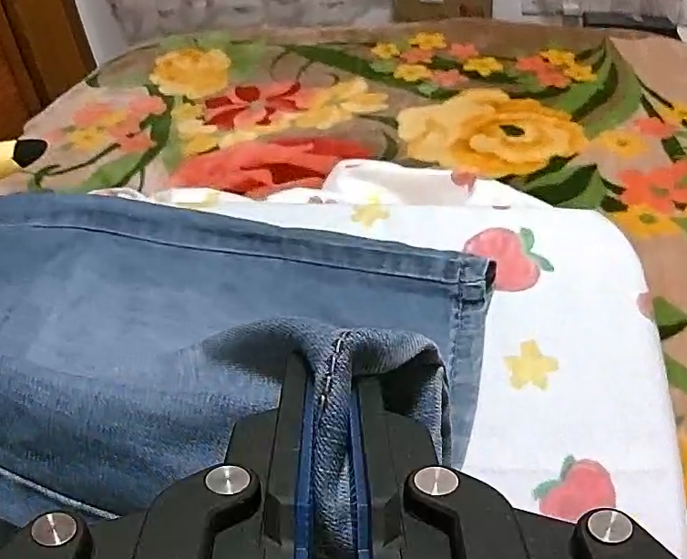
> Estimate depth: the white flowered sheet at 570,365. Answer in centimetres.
21.5 centimetres
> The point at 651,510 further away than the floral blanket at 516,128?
no
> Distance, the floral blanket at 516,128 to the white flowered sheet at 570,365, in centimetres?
66.1 centimetres
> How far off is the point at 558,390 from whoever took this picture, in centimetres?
20.7 centimetres
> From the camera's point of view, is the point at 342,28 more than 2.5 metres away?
no
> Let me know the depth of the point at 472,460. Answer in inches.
7.6 inches
